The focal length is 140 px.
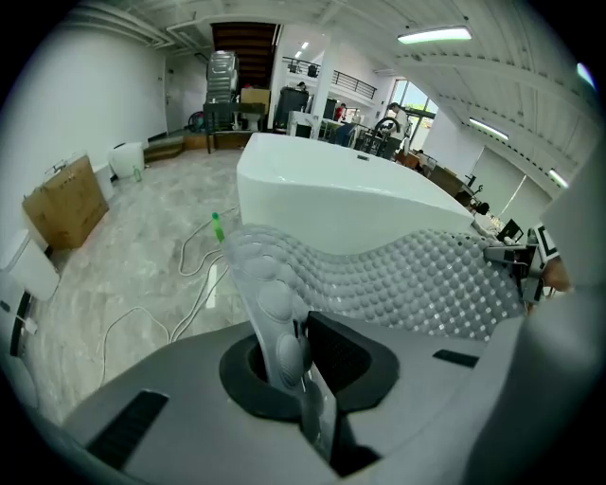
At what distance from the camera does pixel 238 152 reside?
2.21 metres

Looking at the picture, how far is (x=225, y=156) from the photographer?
1.95m

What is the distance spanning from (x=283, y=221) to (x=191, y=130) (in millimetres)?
4206

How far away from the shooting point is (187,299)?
53.3cm

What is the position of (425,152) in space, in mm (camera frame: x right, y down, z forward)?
(5063, -3745, 4266)

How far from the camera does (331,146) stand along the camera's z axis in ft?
2.61

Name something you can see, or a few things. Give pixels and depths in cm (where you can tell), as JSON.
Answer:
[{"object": "small green bottle", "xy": [217, 227], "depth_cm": 68.4}, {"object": "dark staircase", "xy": [245, 43]}, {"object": "brown cardboard box", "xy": [65, 203]}]

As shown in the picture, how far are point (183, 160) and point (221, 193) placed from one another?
1.55m

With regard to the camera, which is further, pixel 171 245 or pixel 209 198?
pixel 209 198

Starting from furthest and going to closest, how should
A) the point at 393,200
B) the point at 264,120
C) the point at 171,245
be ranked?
the point at 264,120
the point at 171,245
the point at 393,200

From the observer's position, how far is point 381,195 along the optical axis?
0.32m

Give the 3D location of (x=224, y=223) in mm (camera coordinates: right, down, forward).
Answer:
(-555, -132, 925)

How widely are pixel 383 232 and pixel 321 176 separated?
1.984ft

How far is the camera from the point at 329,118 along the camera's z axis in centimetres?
255.2

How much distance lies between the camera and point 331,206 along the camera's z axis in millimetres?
316

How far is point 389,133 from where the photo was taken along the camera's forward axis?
241.4cm

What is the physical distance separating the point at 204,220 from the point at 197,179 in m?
0.83

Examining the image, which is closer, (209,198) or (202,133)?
(209,198)
